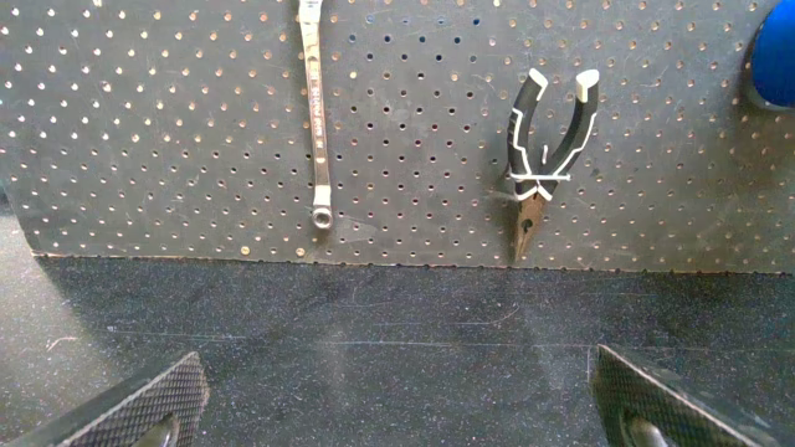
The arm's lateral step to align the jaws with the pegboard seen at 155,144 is 21.2 cm left.
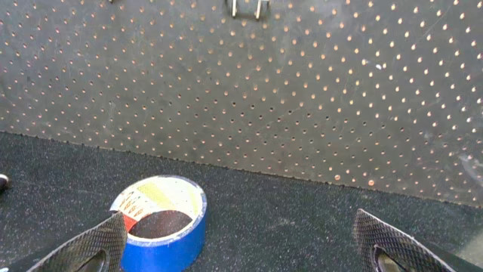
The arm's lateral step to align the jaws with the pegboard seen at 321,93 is 10.1 cm right.
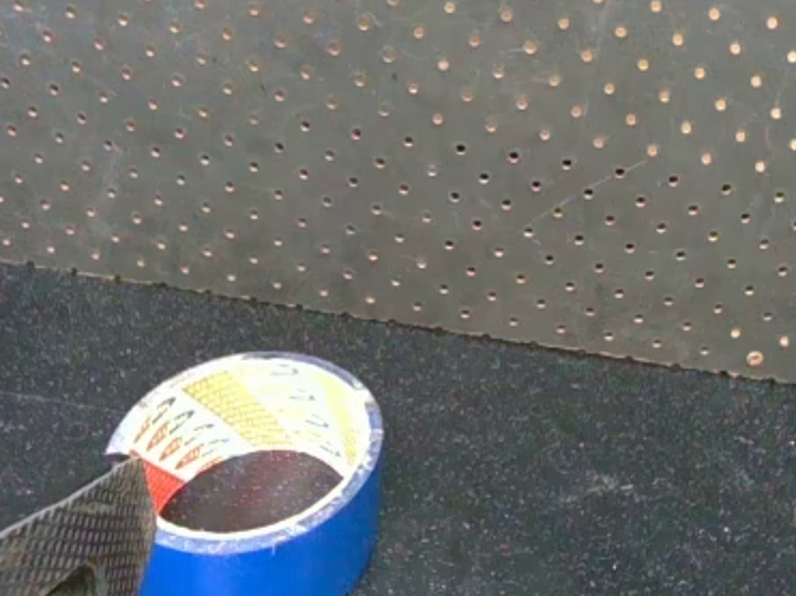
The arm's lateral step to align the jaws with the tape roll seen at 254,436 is 9.4 cm left.
